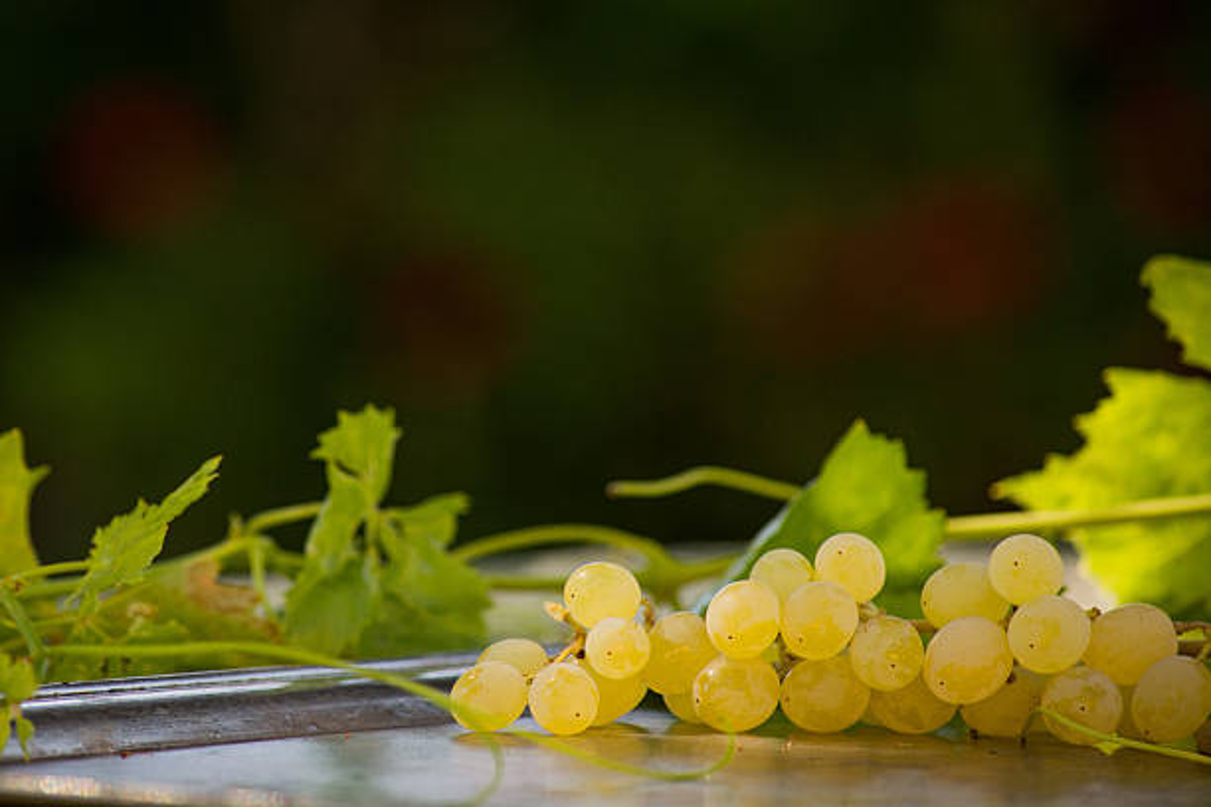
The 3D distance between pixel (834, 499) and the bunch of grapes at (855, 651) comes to 7 centimeters.
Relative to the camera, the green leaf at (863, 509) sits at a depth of 50 centimeters.
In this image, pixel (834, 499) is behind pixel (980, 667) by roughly 7 centimeters.
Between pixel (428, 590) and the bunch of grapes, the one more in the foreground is the bunch of grapes.
